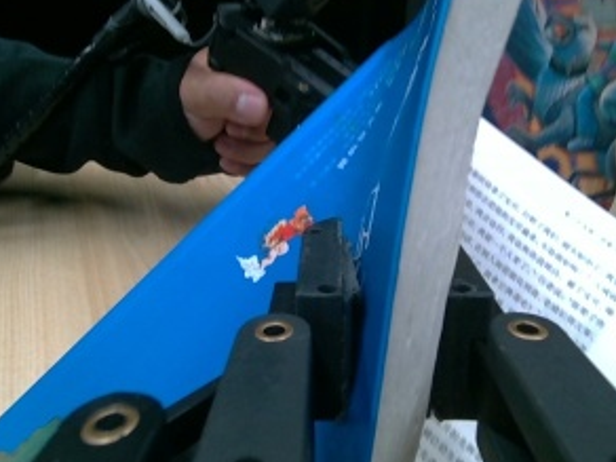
1. Which has the larger depth value, the spot at <174, 209> or the spot at <608, 9>? Reply in plain English.
Comparing the spot at <608, 9> and the spot at <174, 209>, the more distant object is the spot at <174, 209>.
2. Check whether the distance from the camera to the spot at <551, 444> exceeds 2 cm.
yes
3. How far is the blue cover at <207, 309> to the spot at <564, 47> in centimeters? Reply in plain English.
Taking depth into account, the blue cover at <207, 309> and the spot at <564, 47> are 28.3 cm apart.
4. Does the gap between the lens and the blue cover at <207, 309> exceed 20 cm?
no
5. Distance of the spot at <344, 315> relative to the spot at <226, 119> in centimeters? Reply in plain English.
A straight line from the spot at <226, 119> to the spot at <344, 315> would be 21.0 cm long.
6. Tell which is farther away: the spot at <226, 119> or the spot at <68, 131>. Reply in plain English.
Of the two, the spot at <226, 119> and the spot at <68, 131>, the farther is the spot at <68, 131>.
7. How far from the camera would you say the spot at <564, 47> is in centimeters? Reply in plain English.
Seen from the camera, the spot at <564, 47> lies at a depth of 28.6 cm.
